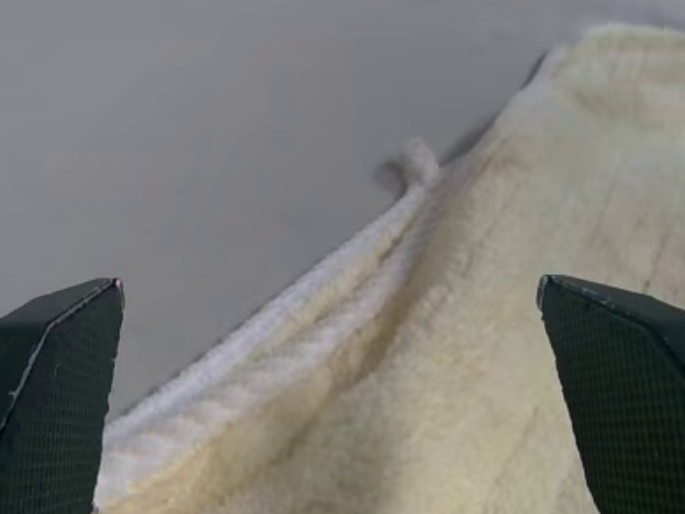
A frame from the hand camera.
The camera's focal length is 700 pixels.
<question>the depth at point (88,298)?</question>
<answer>90 millimeters</answer>
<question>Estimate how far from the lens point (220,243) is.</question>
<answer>201 millimeters</answer>
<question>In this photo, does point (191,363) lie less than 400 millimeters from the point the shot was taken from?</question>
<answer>Yes</answer>
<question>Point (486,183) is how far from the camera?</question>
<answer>244 millimeters</answer>
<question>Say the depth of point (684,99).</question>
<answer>366 millimeters</answer>
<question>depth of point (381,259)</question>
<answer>199 millimeters</answer>
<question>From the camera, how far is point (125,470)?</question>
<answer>122 millimeters</answer>
